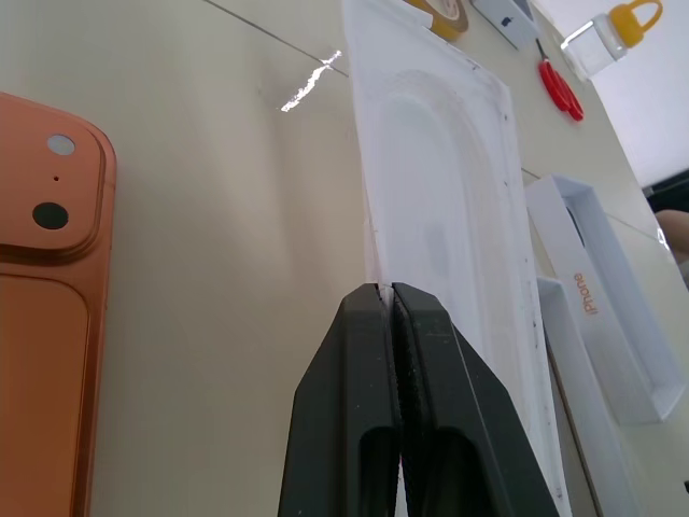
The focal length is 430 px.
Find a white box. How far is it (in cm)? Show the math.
Position in the image: (640, 376)
Endpoints: (548, 177), (660, 420)
Span in pixels = sqrt((660 - 548)**2 + (420 - 177)**2) = 268 px
True span ~ 18.2 cm
Distance from the camera = focal length * true span / span in pixels = 430 * 18.2 / 268 = 29.2 cm
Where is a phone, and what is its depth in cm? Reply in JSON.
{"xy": [58, 166], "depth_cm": 10.6}
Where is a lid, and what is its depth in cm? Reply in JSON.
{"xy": [622, 16], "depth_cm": 60.0}
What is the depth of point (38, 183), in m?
0.101
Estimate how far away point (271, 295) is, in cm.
14.0
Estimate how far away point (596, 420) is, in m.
0.251
